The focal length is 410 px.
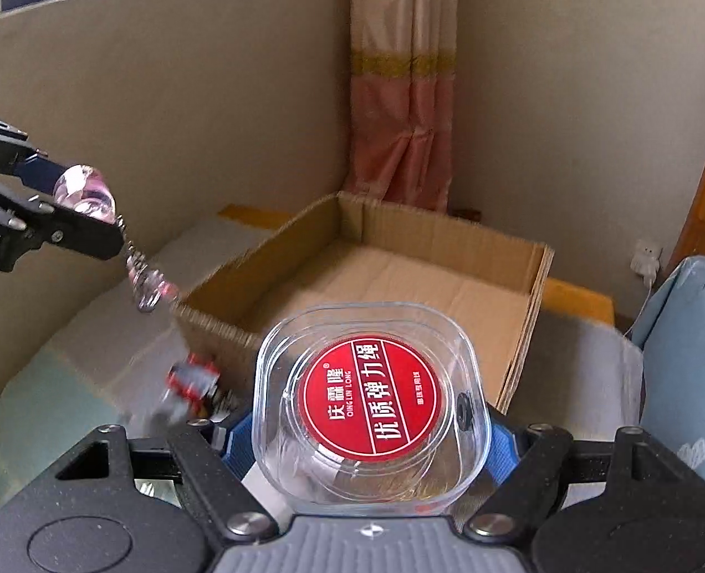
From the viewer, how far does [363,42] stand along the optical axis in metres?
0.777

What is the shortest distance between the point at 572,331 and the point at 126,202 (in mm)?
584

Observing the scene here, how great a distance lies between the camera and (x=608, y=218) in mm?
1029

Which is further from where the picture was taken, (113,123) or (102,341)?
(113,123)

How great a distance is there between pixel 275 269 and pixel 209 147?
33.2 cm

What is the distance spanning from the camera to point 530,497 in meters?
0.060

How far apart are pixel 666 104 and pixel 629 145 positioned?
169 millimetres

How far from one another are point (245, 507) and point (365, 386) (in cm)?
6.0

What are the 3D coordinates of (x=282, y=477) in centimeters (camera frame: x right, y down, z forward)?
(-1.9, 5.2, 10.2)

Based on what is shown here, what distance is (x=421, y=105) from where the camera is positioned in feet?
2.731

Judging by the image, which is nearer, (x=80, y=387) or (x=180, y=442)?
(x=180, y=442)

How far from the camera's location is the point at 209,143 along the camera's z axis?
614mm

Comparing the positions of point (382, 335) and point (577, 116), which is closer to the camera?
point (382, 335)

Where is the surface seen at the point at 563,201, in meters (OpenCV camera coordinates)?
(0.612, -0.258, 1.078)

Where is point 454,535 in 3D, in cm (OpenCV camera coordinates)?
(1.5, 3.7, 5.2)

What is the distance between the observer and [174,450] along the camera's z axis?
8.0cm

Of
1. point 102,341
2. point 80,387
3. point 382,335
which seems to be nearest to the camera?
point 382,335

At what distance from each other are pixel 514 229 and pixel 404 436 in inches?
48.02

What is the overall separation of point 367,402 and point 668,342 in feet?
3.127

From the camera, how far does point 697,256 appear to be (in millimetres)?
740

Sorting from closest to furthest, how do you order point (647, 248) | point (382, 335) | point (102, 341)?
point (382, 335)
point (102, 341)
point (647, 248)

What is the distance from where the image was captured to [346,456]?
0.334 ft

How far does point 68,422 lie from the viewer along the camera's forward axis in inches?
11.70
